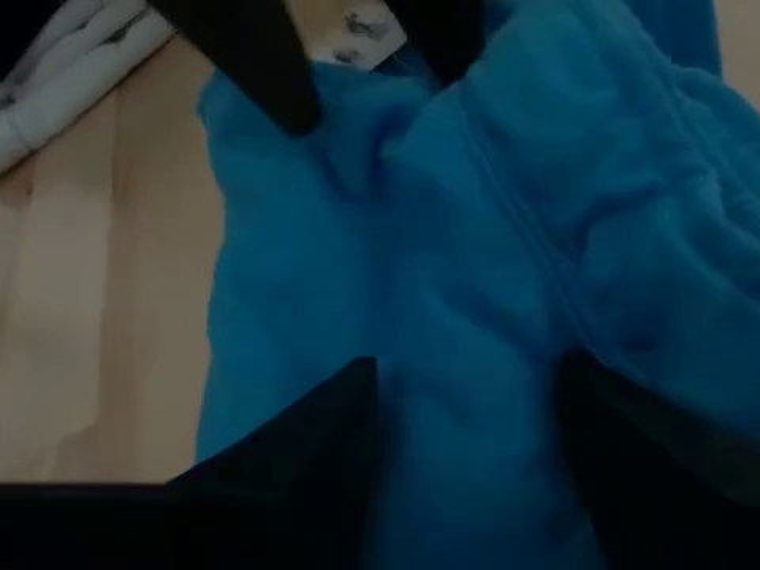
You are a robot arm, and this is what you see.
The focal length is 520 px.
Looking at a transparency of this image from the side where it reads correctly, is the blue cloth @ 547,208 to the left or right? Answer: Right
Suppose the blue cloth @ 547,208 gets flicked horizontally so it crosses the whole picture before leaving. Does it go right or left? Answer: Left
